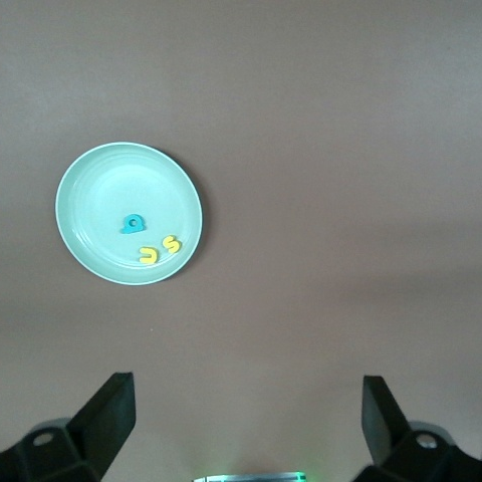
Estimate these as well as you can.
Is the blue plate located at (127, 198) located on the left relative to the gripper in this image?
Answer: Yes.
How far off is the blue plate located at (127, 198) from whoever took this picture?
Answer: That's 54.4 centimetres.
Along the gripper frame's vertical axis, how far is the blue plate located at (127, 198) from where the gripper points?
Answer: You'd move 7.7 centimetres up.
